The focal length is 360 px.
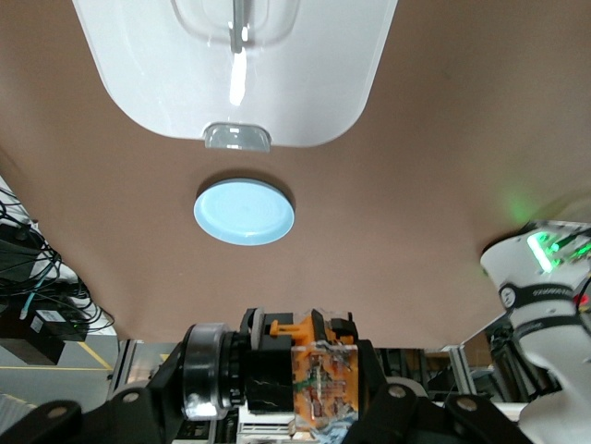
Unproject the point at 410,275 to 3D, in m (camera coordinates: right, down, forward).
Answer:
(0.280, 0.128, 0.886)

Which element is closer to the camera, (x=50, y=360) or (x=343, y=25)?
(x=343, y=25)

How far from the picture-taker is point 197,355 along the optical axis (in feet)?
0.44

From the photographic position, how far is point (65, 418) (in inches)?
3.90

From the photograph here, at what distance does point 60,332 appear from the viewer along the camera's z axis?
3.453 ft

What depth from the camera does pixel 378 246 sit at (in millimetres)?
783

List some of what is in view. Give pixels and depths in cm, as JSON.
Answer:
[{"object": "orange switch", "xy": [299, 330], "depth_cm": 14.4}]

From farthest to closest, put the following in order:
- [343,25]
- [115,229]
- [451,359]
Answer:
[451,359]
[115,229]
[343,25]

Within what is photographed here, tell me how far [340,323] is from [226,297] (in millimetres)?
859

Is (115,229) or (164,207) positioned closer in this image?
(164,207)

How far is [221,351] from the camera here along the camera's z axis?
136 mm

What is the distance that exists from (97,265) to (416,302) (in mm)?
836

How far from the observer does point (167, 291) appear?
93.9cm

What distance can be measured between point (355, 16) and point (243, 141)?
6.06 inches

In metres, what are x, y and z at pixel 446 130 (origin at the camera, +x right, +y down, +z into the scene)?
(0.226, -0.140, 0.540)

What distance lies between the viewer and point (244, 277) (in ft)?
2.89

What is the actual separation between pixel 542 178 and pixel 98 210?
813 millimetres

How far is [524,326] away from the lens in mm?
693
